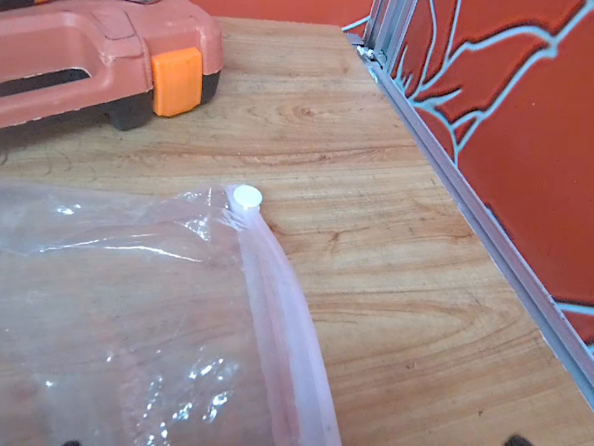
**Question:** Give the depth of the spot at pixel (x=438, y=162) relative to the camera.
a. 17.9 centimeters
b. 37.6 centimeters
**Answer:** b

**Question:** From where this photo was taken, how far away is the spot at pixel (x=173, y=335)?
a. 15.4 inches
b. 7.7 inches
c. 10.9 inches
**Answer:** b

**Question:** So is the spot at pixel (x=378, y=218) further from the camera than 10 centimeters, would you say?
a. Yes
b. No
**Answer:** a

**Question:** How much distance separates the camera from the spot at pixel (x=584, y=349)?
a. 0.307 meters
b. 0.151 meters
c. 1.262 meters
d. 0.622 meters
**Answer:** a

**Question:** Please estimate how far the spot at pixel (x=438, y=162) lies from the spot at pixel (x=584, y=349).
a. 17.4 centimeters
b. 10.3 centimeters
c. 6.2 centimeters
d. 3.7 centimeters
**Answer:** a

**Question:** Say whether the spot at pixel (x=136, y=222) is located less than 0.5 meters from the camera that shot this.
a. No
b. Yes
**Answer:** b

